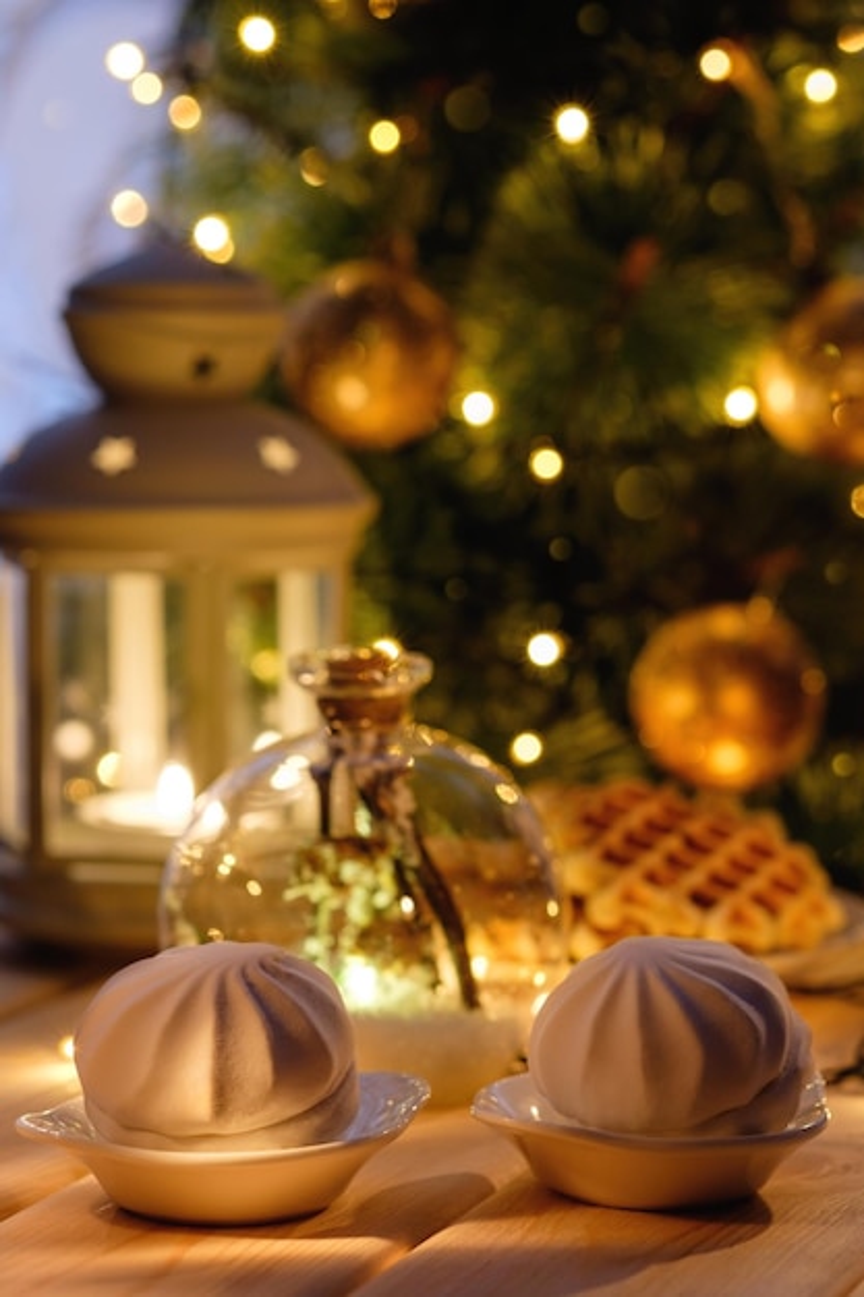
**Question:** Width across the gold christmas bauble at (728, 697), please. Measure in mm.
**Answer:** 71 mm

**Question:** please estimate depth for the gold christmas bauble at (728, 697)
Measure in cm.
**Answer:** 138.0 cm

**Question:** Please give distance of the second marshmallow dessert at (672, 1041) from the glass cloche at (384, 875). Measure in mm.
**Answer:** 149 mm

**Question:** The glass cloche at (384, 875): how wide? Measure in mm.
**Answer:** 108 mm

